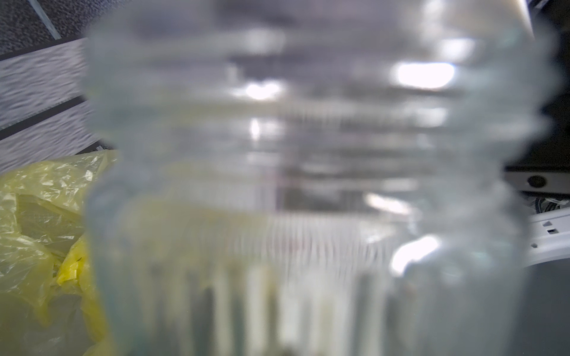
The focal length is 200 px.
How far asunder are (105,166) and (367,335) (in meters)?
0.284

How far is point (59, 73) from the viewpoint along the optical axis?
0.391 m

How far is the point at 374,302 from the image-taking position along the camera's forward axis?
0.078 metres

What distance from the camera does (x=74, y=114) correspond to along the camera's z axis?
431mm

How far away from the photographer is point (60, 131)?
1.368 feet

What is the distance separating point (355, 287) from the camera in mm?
185

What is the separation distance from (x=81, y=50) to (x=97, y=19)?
7.0 cm

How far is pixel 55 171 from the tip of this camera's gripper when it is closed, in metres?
0.263

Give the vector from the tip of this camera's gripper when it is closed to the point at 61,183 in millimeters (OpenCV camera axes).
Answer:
(-229, -45, 106)

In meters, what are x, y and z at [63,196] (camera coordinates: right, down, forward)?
(-0.227, 0.019, 0.202)

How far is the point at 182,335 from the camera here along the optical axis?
0.064 metres

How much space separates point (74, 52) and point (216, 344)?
0.572m

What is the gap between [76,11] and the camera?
387 mm

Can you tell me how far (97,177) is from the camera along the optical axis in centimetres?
22.3

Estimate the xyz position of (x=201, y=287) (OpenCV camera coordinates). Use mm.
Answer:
(-76, 91, 175)

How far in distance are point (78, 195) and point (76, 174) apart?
0.021m

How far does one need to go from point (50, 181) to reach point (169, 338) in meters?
0.186

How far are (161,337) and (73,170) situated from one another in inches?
7.14

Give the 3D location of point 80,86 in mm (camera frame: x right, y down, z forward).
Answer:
(-442, -180, 426)

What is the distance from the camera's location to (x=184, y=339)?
0.063 metres
